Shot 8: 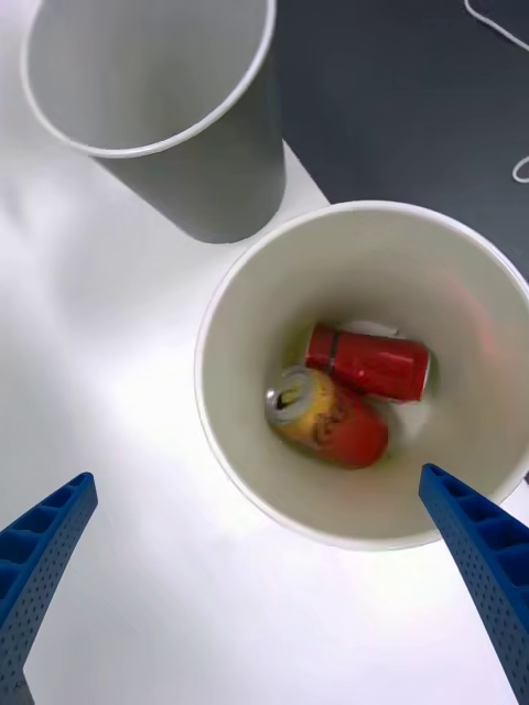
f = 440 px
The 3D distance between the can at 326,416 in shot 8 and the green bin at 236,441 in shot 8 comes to 4.1 in.
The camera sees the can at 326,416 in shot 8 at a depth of 14.7 in.
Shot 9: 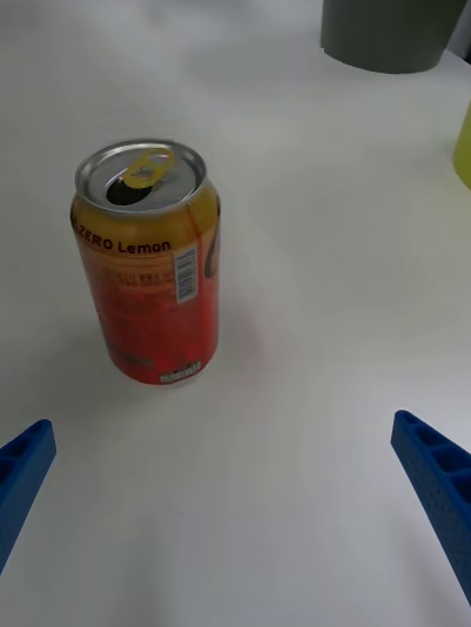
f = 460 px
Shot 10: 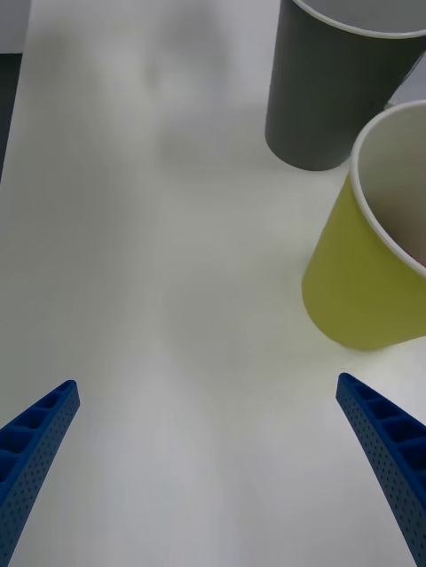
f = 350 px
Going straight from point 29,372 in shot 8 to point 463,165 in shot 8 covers 25.2 in.
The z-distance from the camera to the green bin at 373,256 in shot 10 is 11.1 in.
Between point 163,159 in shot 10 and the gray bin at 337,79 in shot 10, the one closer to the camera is the gray bin at 337,79 in shot 10.
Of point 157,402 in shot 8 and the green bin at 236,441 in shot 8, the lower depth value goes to the green bin at 236,441 in shot 8.
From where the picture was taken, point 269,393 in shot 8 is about 15.5 in away.
